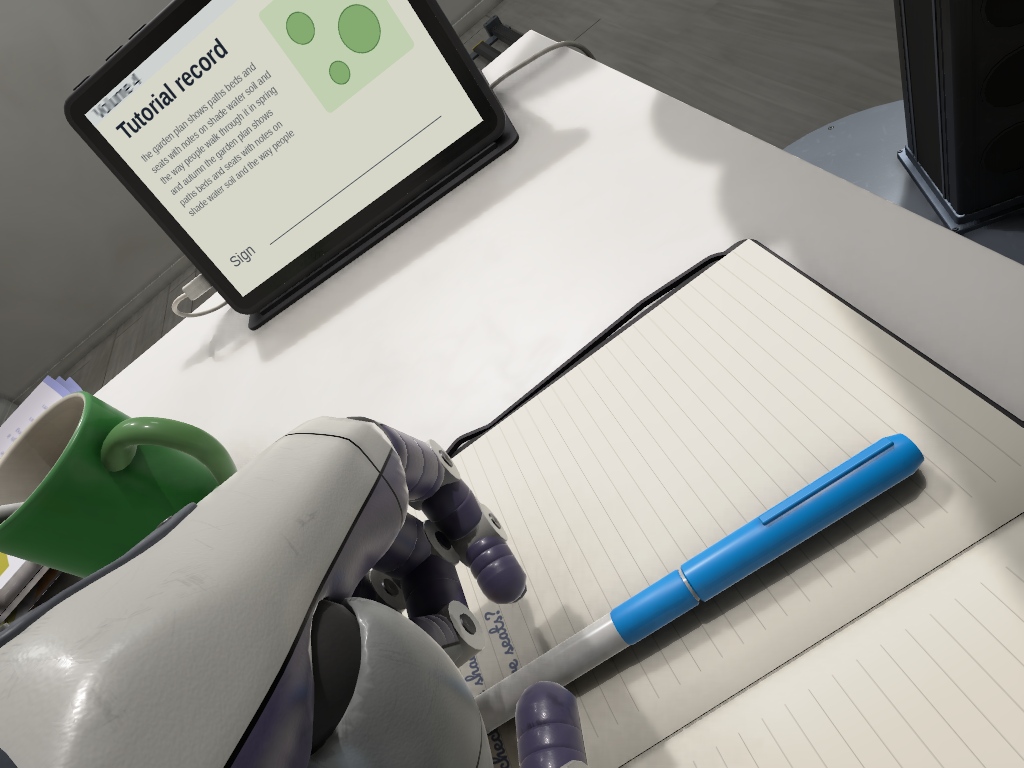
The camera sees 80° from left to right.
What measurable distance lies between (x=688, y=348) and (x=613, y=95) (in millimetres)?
229

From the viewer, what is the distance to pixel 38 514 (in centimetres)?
26.5

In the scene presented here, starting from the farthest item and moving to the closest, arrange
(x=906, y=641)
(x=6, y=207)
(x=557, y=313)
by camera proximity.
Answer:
(x=6, y=207)
(x=557, y=313)
(x=906, y=641)

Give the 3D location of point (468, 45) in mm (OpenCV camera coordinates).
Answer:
(-201, -1565, 2824)

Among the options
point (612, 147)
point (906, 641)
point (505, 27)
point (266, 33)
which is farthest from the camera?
point (505, 27)

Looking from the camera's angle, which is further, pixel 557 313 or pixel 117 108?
pixel 117 108

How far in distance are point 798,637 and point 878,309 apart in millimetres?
116

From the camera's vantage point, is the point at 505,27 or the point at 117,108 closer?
the point at 117,108

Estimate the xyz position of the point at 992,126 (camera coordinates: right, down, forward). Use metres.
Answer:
(0.505, -0.271, 0.642)

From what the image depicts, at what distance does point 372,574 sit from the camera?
177 millimetres

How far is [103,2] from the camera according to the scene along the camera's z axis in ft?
8.068

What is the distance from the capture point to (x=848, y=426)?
0.183 metres

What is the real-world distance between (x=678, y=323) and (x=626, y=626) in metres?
0.118

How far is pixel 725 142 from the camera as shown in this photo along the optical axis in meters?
0.303

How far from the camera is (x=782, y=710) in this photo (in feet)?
0.509

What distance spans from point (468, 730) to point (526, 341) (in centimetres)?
21.4

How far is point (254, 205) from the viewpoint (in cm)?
43.7

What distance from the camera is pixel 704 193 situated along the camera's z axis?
29.0 cm

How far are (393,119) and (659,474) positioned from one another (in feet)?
1.055

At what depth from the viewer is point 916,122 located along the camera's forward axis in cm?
75.7

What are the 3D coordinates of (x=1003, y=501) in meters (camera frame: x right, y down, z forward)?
(0.125, 0.030, 0.155)

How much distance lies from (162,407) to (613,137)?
394 millimetres

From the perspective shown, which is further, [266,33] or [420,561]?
[266,33]
